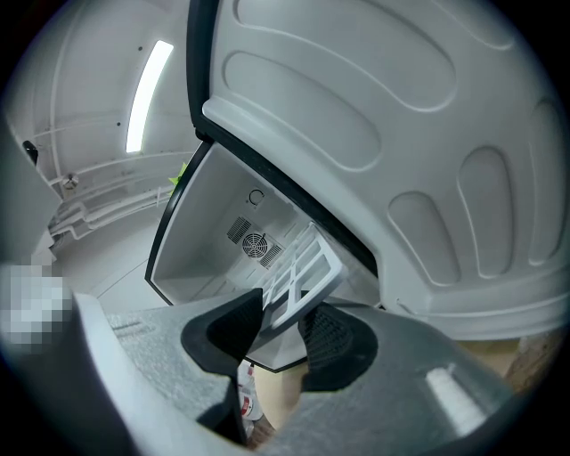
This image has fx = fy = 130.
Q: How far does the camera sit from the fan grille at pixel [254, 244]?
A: 0.424 meters
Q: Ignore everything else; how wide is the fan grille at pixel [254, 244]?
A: 0.084 meters
